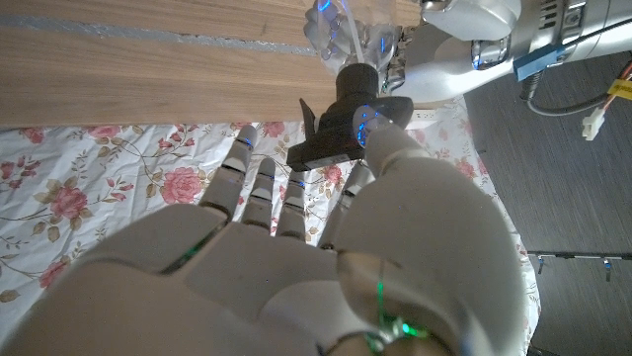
Estimate the camera's range to pixel 564,198.
[A] 1.41 m
[B] 0.92 m
[C] 2.15 m
[D] 0.61 m
[A]
Looking at this photo, is pixel 488,146 or pixel 559,202 farther from where the picture was taken?
[A] pixel 488,146
[B] pixel 559,202
[A]
I need to know: is pixel 524,230 nearer the camera than pixel 444,143 is?
[A] Yes
[B] No
[B]
